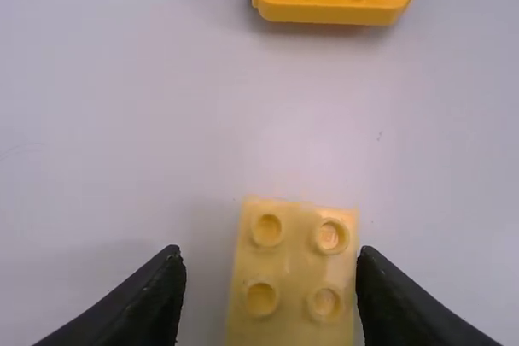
<question>I need the distance between the fingertips and the light yellow block at (292,285). Report lengths in cm. Roughly is fine.</question>
<answer>1 cm.</answer>
